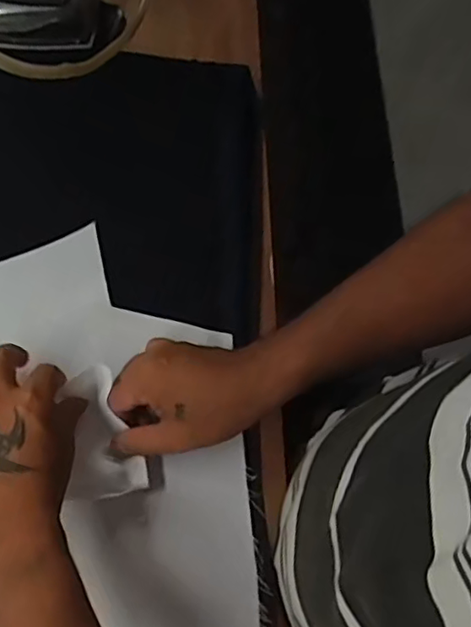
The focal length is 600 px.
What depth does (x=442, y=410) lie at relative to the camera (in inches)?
13.71

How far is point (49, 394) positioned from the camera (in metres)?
0.397

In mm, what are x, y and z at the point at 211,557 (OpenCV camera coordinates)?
(-23, 193, 470)

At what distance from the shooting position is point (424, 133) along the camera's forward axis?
1160 mm

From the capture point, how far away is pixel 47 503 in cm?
35.7

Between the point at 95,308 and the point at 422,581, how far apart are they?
1.050 ft

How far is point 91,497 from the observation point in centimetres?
43.9

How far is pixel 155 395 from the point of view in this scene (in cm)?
42.6

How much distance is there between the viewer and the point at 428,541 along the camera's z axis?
330 millimetres

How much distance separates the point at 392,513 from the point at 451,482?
0.039 meters

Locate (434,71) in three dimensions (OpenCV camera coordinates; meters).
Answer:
(0.314, -0.401, 1.103)

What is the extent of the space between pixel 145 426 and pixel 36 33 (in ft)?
1.380

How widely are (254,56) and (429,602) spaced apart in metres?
0.546

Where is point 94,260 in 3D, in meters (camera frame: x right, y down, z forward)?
(-0.130, -0.046, 0.528)

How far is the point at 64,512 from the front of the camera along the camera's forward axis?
1.406 ft

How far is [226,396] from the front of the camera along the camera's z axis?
42.5 cm
